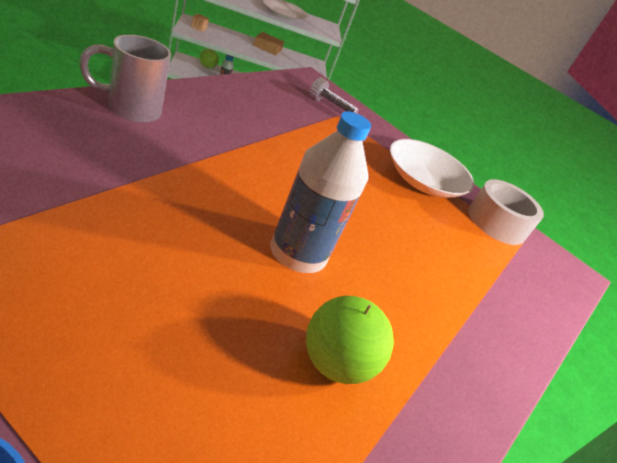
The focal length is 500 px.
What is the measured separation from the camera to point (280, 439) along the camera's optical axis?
1.289ft

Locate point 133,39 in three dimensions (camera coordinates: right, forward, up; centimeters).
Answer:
(-22.4, 64.9, 24.7)

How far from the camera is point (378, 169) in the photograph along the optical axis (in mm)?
778

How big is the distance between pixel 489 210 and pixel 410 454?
41.5 centimetres

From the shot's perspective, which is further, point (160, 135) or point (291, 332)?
point (160, 135)

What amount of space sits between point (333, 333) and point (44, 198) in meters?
0.320

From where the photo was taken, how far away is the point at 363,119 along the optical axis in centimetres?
47.2

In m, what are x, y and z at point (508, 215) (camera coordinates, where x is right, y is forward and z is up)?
(0.286, 0.711, 0.023)

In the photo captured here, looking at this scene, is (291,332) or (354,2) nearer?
(291,332)

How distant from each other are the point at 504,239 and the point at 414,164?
189 mm

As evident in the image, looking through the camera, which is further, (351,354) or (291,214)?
(291,214)

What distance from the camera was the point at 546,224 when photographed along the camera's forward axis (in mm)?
2325

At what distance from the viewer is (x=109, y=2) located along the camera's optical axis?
8.431 ft

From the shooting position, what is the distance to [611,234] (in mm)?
2482

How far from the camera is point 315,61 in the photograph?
1.996 m

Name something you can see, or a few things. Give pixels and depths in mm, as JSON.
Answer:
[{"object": "bolt", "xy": [323, 92], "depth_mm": 881}, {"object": "bottle", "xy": [322, 197], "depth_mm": 482}, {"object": "bowl", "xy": [431, 169], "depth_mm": 828}]

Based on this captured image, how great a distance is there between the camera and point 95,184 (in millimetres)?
545

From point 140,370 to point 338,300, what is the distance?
171mm
